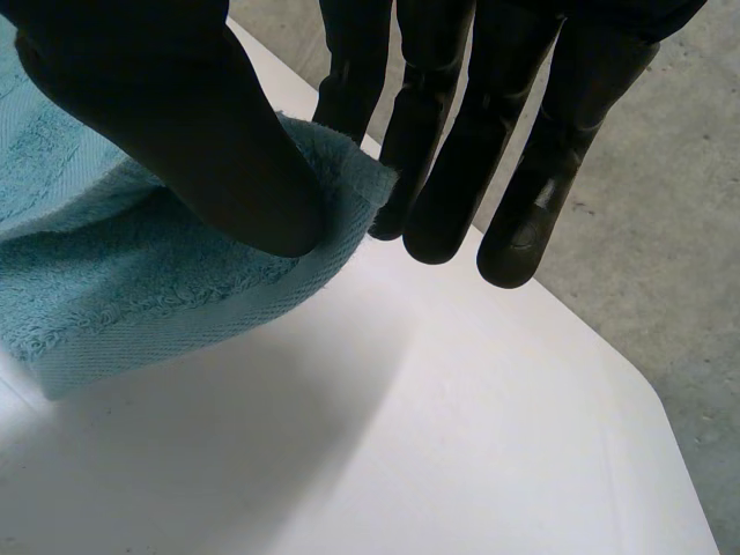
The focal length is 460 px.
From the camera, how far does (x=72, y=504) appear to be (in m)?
0.129

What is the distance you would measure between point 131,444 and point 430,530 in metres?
0.130

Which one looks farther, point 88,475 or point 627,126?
point 627,126

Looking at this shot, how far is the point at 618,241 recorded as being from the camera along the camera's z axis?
567mm

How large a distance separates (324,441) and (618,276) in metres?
0.516

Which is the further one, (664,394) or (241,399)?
(664,394)

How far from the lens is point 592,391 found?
0.443 meters

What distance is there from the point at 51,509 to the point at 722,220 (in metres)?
0.648

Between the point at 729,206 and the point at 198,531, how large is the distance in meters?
0.617

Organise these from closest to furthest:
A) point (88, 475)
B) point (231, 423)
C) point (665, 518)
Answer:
point (88, 475), point (231, 423), point (665, 518)

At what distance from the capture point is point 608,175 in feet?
1.796

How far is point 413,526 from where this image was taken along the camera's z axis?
194 mm

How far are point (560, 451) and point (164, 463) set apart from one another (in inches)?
10.71

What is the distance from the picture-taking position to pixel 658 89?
0.502 meters

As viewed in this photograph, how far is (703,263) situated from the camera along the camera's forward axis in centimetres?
54.1

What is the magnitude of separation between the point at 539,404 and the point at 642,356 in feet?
1.121

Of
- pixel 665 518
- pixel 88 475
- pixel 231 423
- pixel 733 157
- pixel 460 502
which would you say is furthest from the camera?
pixel 733 157

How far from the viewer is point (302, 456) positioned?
187 mm

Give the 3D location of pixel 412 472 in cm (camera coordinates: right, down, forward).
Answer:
(2.2, 9.5, 21.8)

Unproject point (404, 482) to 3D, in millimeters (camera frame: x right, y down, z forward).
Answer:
(18, 97, 210)

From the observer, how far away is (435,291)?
0.388 meters

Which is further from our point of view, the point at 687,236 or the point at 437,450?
the point at 687,236

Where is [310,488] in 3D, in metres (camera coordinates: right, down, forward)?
(-0.022, 0.084, 0.178)
